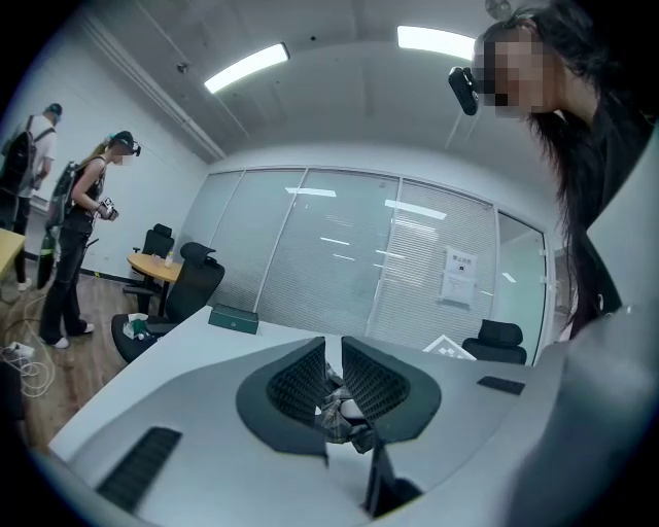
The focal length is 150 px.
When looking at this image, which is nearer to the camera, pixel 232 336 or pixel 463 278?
pixel 232 336

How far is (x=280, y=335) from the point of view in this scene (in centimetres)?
81.1

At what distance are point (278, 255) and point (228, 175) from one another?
1772mm

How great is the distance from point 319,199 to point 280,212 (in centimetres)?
44.8

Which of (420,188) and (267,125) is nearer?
(420,188)

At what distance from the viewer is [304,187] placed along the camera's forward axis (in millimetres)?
1609

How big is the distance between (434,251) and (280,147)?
230.0 centimetres

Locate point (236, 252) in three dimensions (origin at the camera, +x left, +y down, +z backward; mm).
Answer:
(1070, -111, -1609)

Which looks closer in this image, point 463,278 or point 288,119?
point 463,278

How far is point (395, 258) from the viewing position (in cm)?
125.3

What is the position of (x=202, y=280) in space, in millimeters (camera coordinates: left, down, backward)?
(844, 119, -852)

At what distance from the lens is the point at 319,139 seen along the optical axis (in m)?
1.73

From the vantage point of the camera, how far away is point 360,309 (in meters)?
1.23

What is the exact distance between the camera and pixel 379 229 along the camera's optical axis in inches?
52.73

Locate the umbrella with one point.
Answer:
(337,415)

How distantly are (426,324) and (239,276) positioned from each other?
184.3 centimetres

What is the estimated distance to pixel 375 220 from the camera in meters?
1.36

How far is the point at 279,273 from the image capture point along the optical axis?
1.44 m
